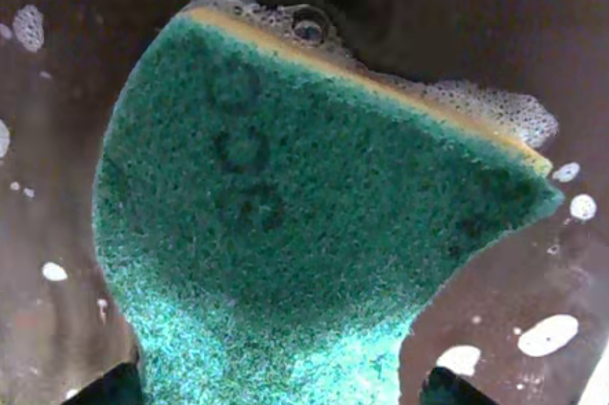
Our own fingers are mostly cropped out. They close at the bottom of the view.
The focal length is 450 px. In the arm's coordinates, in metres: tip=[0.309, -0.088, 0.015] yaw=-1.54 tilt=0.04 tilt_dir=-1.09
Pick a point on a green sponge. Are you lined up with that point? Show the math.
Green sponge: at (302, 193)
Spot straight below the gripper: (279, 389)
Offset right in the picture ≈ 0.003 m
Offset up in the picture ≈ 0.046 m
Picture right, in the arm's axes = (cos(yaw), sin(yaw)) = (cos(-1.54), sin(-1.54)) = (0.031, -1.000)
Picture up, in the arm's axes = (-sin(yaw), cos(yaw)) = (1.000, 0.031)
Move = offset right · picture right + offset up · picture up = 0.003 · (0.031, -1.000) + 0.046 · (1.000, 0.031) = (0.046, -0.002) m
New position = tip + move = (0.309, -0.088) + (0.046, -0.002) = (0.355, -0.090) m
Length of the move = √(0.046² + (-0.002)²) = 0.046 m
Lined up (within 0.02 m)? 0.046 ≥ 0.02, so no
